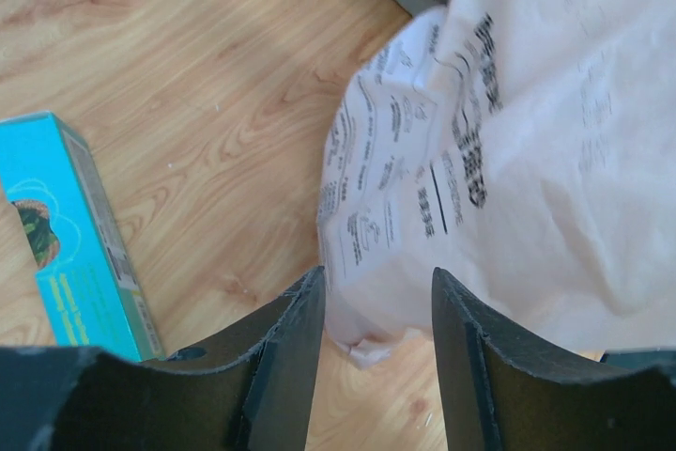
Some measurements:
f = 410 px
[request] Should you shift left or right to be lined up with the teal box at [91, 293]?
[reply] left
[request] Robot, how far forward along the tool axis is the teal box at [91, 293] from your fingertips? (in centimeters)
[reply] 4.6 cm
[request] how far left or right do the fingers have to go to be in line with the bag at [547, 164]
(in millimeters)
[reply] 63 mm right
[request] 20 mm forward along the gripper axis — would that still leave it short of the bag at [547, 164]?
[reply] yes
